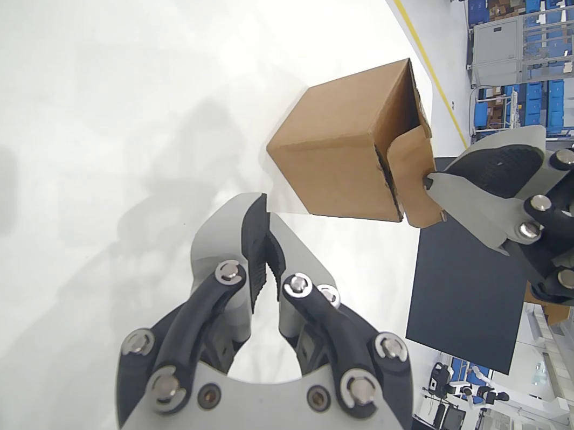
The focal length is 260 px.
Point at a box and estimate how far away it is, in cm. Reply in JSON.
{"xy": [352, 147], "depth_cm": 14.8}
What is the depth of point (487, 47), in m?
4.409
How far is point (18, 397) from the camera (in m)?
0.097
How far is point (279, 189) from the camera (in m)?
0.206
